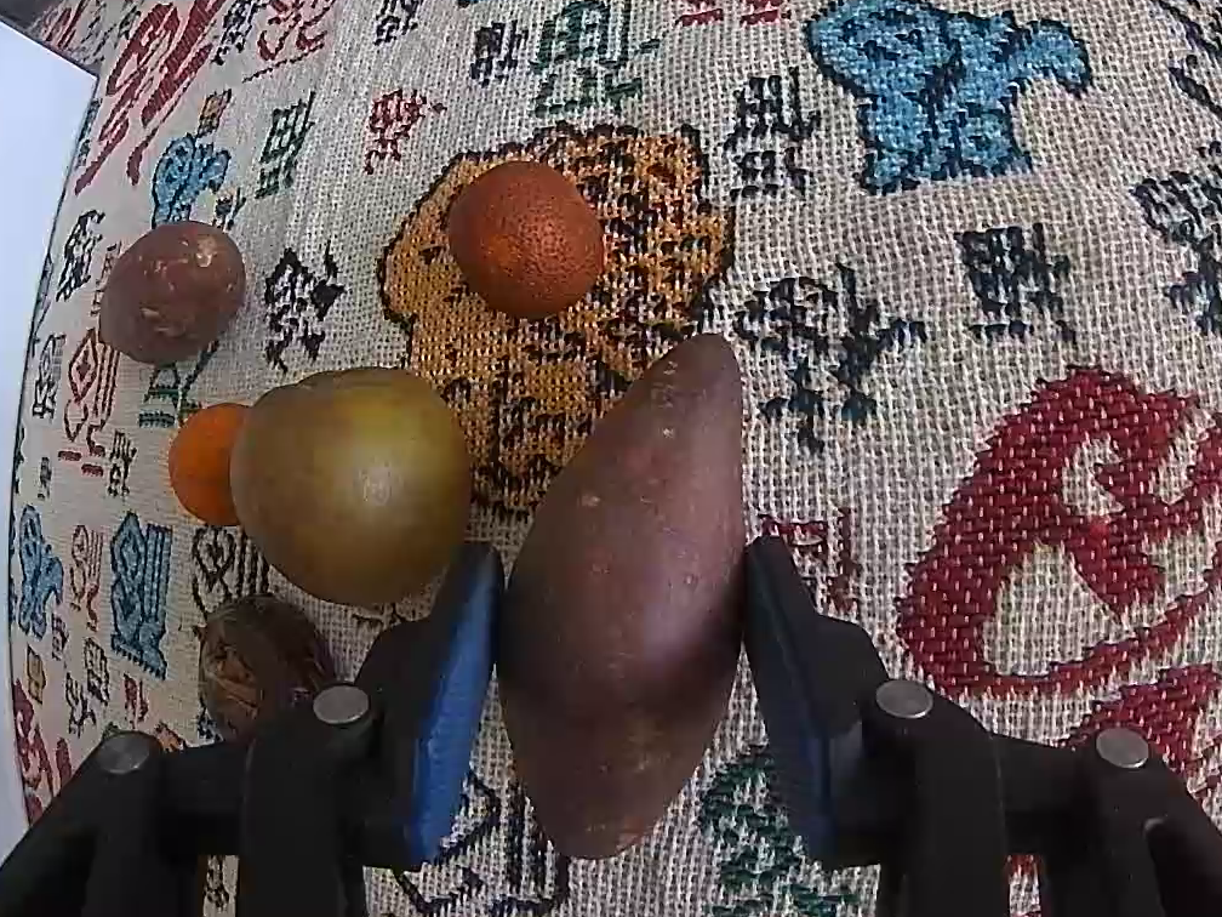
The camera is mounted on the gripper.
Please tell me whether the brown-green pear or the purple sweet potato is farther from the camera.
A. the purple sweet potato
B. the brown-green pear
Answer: B
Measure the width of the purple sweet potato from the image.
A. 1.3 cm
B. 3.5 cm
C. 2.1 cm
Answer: B
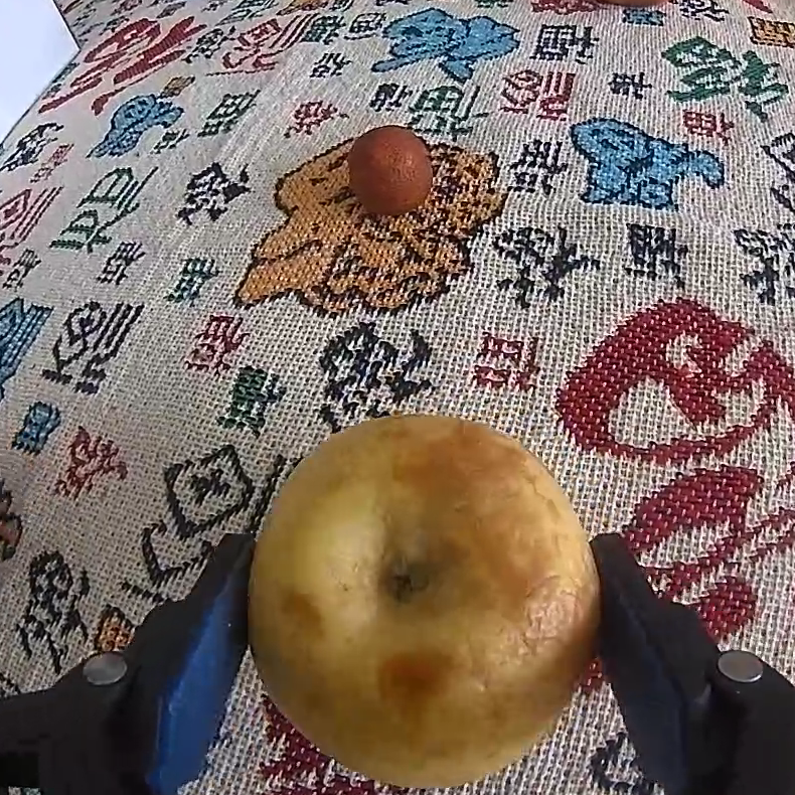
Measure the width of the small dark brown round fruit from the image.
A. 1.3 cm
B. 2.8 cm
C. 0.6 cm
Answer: B
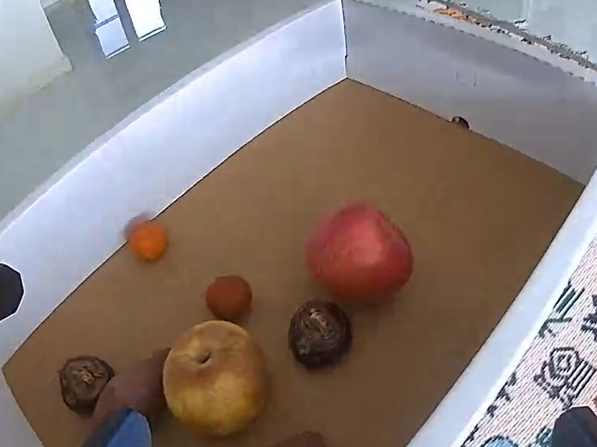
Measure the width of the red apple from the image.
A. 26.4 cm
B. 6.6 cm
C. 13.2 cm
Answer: B
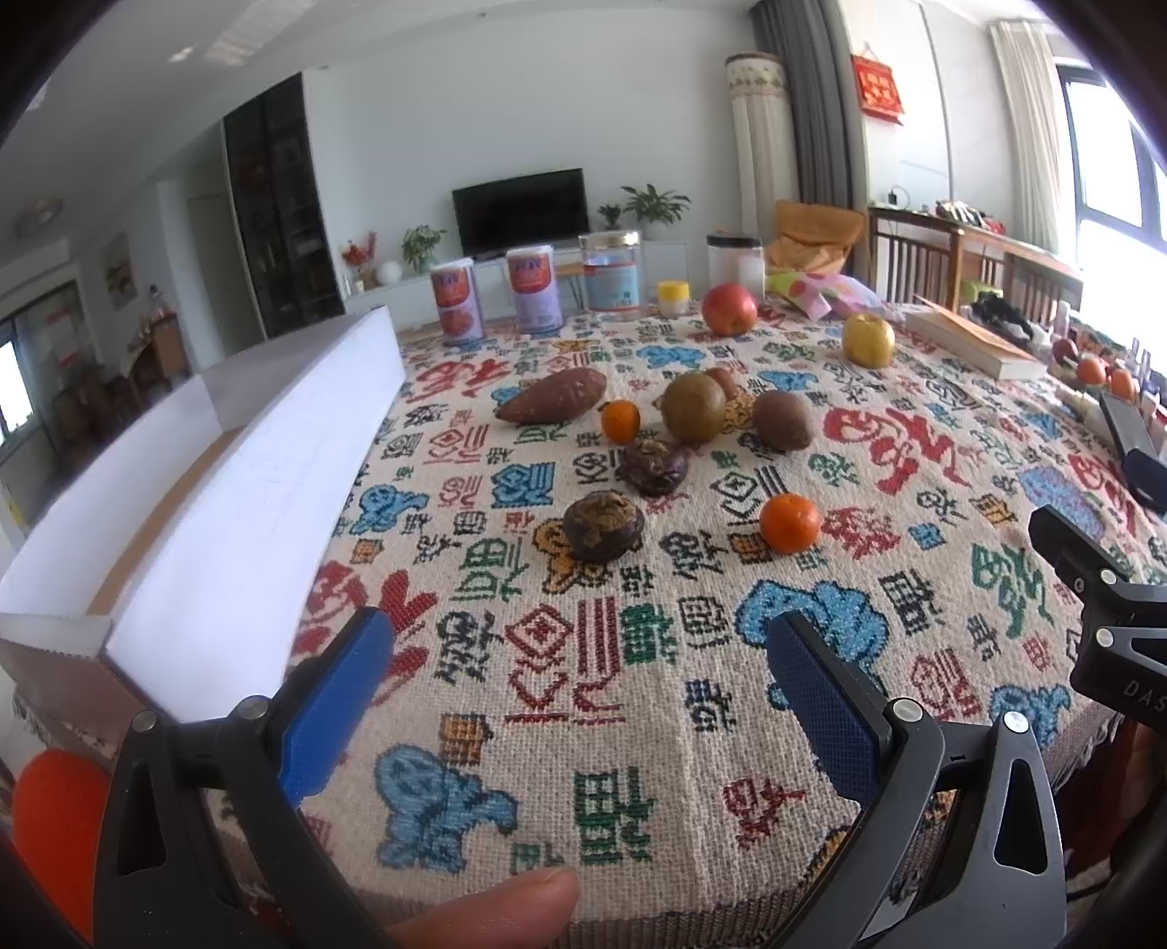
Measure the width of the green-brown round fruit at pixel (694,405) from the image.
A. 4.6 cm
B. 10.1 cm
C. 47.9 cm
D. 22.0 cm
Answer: A
